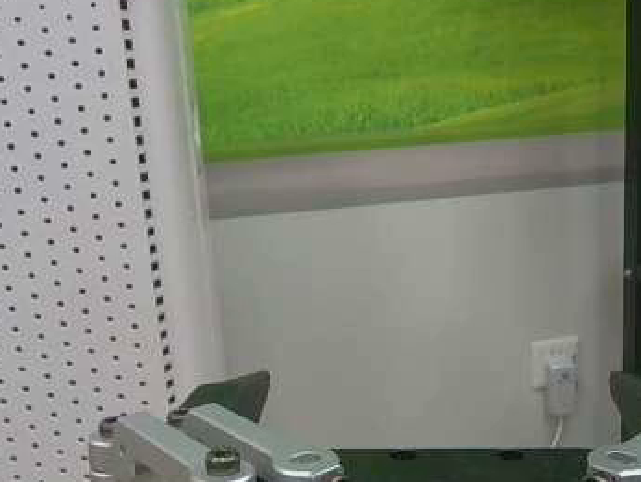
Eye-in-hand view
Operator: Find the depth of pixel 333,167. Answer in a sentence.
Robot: It's roughly 1.096 metres from the lens.
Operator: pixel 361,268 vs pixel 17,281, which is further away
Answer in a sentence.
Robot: The farther one is pixel 361,268.
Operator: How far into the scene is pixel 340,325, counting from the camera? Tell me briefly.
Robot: Roughly 1.155 metres.
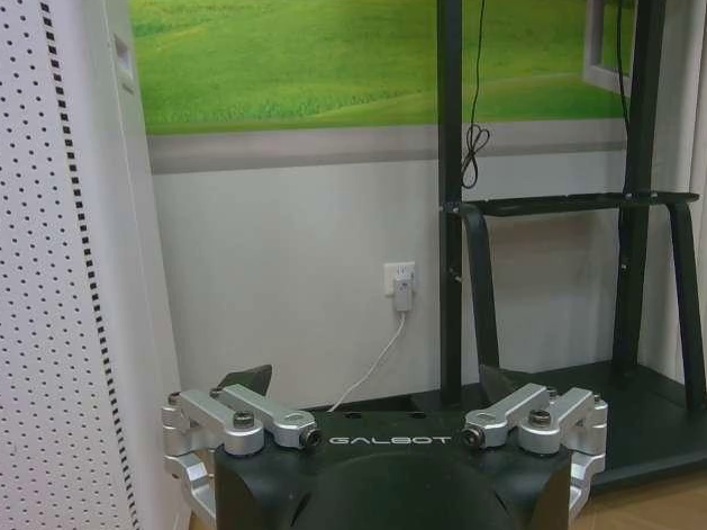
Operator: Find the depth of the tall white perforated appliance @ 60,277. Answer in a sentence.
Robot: It's roughly 0.518 metres from the lens.
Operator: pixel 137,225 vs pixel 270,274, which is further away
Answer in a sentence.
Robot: The farther one is pixel 270,274.
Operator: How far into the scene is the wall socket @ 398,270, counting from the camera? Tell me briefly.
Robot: Roughly 1.148 metres.
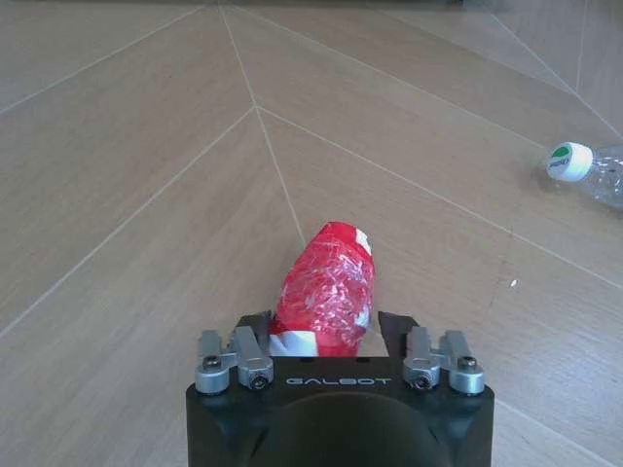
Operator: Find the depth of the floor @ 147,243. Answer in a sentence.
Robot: It's roughly 0.248 metres from the lens.
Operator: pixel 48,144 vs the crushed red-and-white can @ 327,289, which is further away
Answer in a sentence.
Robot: The farther one is pixel 48,144.
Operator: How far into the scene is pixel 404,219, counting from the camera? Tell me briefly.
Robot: Roughly 0.301 metres.
